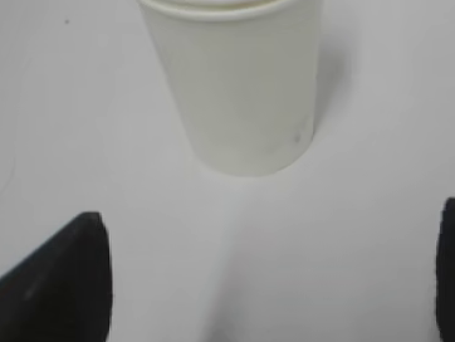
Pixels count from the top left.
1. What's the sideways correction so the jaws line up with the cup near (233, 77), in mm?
I'd say 12 mm left.
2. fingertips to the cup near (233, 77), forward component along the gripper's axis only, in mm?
About 92 mm, forward only.
